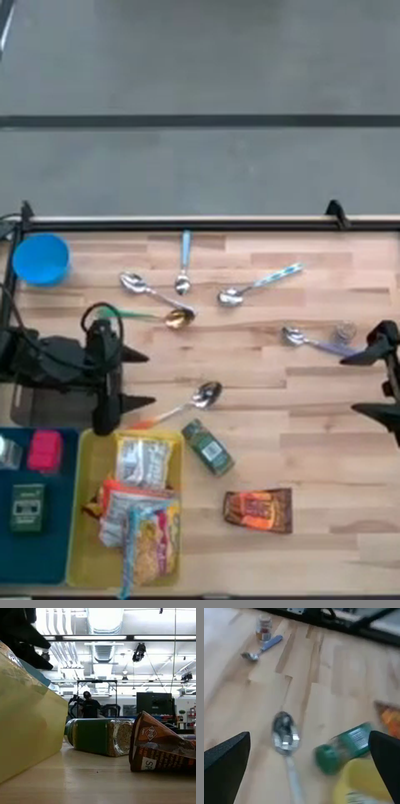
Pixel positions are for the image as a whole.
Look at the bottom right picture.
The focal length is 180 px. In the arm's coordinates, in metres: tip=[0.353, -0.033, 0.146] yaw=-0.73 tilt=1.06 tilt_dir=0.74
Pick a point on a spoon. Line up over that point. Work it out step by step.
Spoon: at (285, 734)
Where the gripper would land: (279, 800)
Error right in the picture ≈ 0.004 m
Error up in the picture ≈ 0.089 m
Picture right, in the arm's axes = (cos(yaw), sin(yaw)) = (cos(-0.73), sin(-0.73)) = (0.745, -0.667)
Picture up, in the arm's axes = (-sin(yaw), cos(yaw)) = (0.667, 0.745)
Move = error right * picture right + error up * picture up = 0.004 * (0.745, -0.667) + 0.089 * (0.667, 0.745) = (0.062, 0.064) m
Target = tip + move = (0.353, -0.033) + (0.062, 0.064) = (0.415, 0.031) m
Distance to move = sqrt(0.062^2 + 0.064^2) = 0.089 m
Lined up already (within 0.02 m)? 0.089 >= 0.02, so no
